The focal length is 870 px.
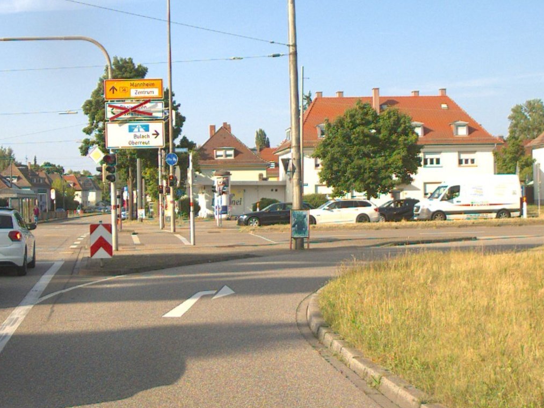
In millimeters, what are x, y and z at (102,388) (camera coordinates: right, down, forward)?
(-1446, 1501, 7325)

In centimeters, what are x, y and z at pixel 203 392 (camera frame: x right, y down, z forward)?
(-56, 147, 708)

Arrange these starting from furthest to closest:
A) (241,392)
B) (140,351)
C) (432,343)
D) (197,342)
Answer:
(197,342) > (140,351) > (432,343) > (241,392)

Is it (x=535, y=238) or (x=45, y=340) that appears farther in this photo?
(x=535, y=238)

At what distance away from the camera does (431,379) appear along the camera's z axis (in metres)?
6.99

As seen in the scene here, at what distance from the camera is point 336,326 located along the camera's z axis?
10.3 meters

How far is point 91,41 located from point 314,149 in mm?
45145

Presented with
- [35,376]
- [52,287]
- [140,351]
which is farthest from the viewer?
[52,287]

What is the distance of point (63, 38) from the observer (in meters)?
28.5

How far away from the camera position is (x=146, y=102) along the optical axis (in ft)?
94.1

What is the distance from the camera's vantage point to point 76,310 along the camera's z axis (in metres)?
12.9

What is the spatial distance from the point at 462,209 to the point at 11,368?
42111mm

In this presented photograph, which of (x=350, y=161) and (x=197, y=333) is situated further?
(x=350, y=161)

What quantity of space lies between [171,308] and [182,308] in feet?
0.69

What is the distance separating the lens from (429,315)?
10705 millimetres

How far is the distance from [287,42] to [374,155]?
1691 inches

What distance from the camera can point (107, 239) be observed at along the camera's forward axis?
19.7 meters

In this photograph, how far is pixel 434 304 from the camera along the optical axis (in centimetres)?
1143

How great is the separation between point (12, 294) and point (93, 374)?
7.89m

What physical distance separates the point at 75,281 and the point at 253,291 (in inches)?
164

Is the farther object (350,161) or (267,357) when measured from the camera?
(350,161)

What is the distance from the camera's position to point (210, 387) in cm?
738

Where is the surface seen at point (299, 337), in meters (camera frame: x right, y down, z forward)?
(0.32, 1.50, 10.21)
